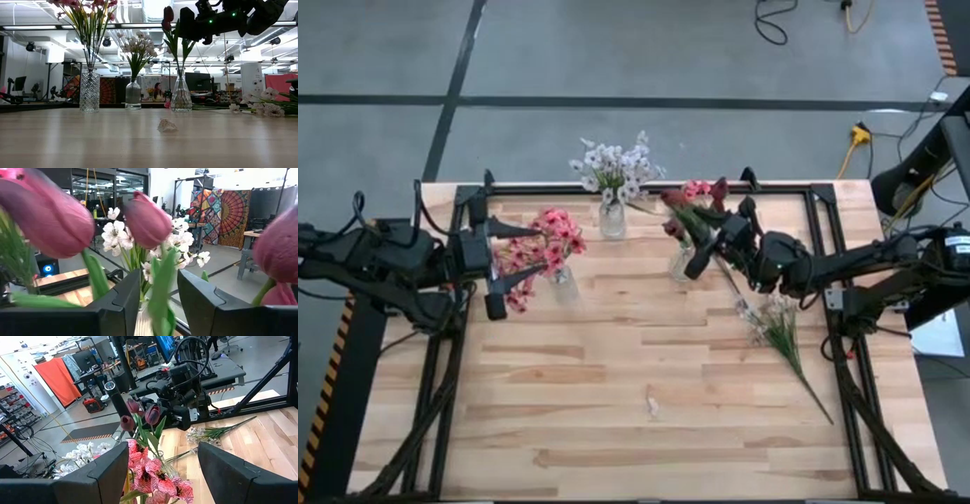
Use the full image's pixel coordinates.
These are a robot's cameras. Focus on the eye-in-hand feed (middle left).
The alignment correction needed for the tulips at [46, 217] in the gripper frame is 58 millimeters left and 45 millimeters up.
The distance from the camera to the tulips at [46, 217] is 71 millimeters.
